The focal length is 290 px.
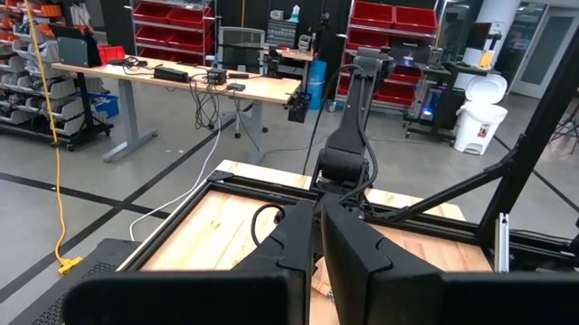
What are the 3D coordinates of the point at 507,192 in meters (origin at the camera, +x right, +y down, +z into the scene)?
(0.490, 0.063, 0.660)

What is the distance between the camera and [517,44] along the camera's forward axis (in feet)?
15.592

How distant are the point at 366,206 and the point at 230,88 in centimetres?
165.4

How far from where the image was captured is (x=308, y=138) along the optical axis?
3565mm

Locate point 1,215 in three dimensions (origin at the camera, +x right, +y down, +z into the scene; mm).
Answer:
(-1876, 325, 1876)

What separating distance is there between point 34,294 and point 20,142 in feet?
6.572

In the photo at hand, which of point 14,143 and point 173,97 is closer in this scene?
point 14,143

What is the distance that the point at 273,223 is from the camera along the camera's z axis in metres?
0.728

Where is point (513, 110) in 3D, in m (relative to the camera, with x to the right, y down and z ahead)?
(3.812, -0.940, 4.991)

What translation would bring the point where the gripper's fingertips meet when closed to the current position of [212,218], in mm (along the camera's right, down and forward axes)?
(-206, 111, 608)

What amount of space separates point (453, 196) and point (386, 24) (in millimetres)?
4255

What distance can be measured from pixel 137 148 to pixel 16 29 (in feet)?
4.238

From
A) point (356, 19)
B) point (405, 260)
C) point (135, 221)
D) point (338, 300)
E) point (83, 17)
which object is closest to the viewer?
point (405, 260)

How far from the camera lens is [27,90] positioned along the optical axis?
98.43 inches

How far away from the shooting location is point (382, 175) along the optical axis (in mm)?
2902

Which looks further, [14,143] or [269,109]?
[269,109]

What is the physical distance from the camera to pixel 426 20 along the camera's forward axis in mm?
4232

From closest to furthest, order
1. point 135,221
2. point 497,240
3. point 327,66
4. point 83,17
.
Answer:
point 497,240
point 135,221
point 83,17
point 327,66

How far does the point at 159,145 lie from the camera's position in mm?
2970

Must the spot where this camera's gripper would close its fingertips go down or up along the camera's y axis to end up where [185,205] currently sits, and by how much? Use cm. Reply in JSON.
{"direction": "down", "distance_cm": 8.1}

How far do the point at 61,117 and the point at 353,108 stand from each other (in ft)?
9.610

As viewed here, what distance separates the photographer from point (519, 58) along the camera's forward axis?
4.812 m

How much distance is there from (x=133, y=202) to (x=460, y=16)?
4753 mm

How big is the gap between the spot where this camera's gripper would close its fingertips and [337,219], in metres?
0.024

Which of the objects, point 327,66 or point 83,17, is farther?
point 327,66

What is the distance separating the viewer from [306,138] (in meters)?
3.554

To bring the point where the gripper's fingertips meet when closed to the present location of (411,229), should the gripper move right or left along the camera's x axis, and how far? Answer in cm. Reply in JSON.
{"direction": "right", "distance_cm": 29.8}
